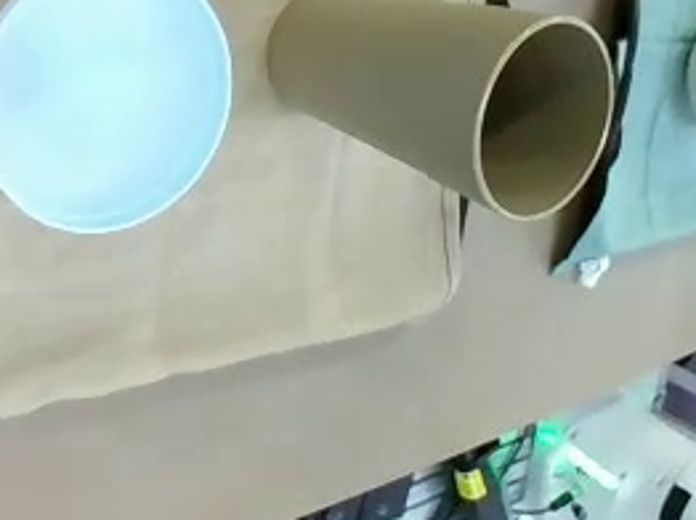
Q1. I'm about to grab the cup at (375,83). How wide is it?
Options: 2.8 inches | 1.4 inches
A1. 2.8 inches

